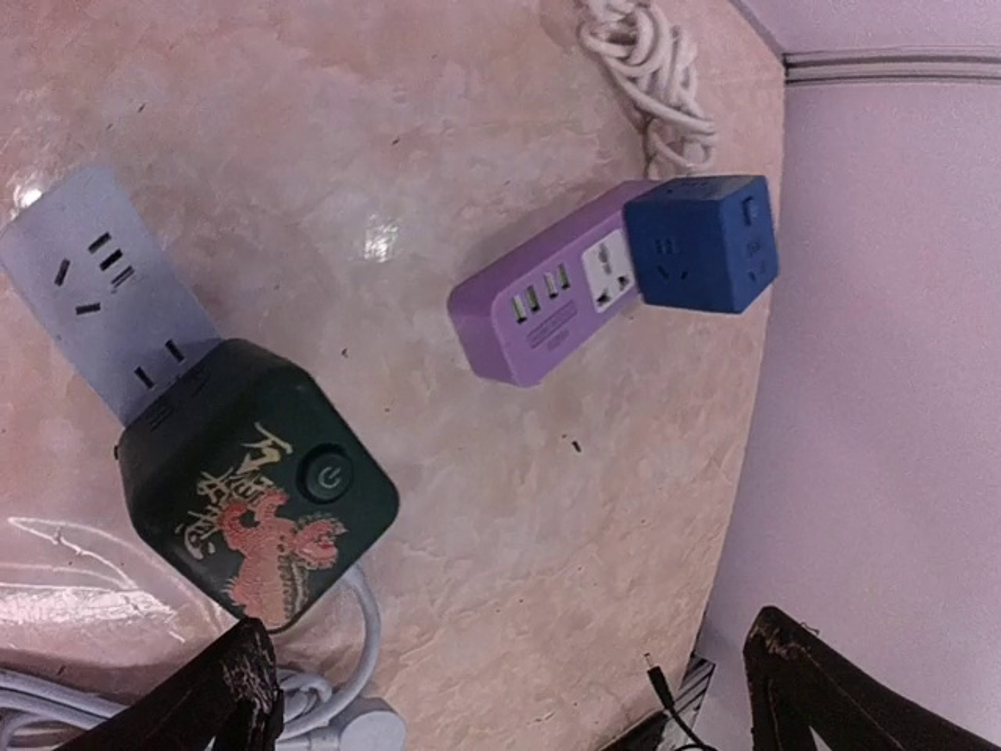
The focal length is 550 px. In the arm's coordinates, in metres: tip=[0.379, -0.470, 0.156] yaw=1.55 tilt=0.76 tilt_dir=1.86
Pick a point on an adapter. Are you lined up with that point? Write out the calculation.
Adapter: pixel (537, 304)
Where the gripper would land if lowered vertically: (354, 534)
Offset right in the image ≈ 0.123 m
Offset up in the image ≈ 0.045 m
Image right, in the arm's axes = (cos(yaw), sin(yaw)) = (cos(1.55), sin(1.55)) = (0.021, 1.000)
Image up, in the arm's axes = (-sin(yaw), cos(yaw)) = (-1.000, 0.021)
Move = offset right × image right + offset up × image up = 0.123 × (0.021, 1.000) + 0.045 × (-1.000, 0.021) = (-0.042, 0.124) m
Goal = tip + move = (0.379, -0.470) + (-0.042, 0.124) = (0.337, -0.346) m
Length of the move = √((-0.042)² + 0.124²) = 0.131 m
Lined up (within 0.02 m)? 0.131 ≥ 0.02, so no
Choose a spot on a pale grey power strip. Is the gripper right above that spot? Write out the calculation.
Pale grey power strip: pixel (82, 258)
Where the gripper would land if lowered vertically: (354, 534)
Offset right in the image ≈ -0.055 m
Offset up in the image ≈ 0.078 m
Image right, in the arm's axes = (cos(yaw), sin(yaw)) = (cos(1.55), sin(1.55)) = (0.021, 1.000)
Image up, in the arm's axes = (-sin(yaw), cos(yaw)) = (-1.000, 0.021)
Move = offset right × image right + offset up × image up = -0.055 × (0.021, 1.000) + 0.078 × (-1.000, 0.021) = (-0.079, -0.053) m
Goal = tip + move = (0.379, -0.470) + (-0.079, -0.053) = (0.300, -0.523) m
Length of the move = √((-0.079)² + (-0.053)²) = 0.095 m
Lined up (within 0.02 m)? 0.095 ≥ 0.02, so no
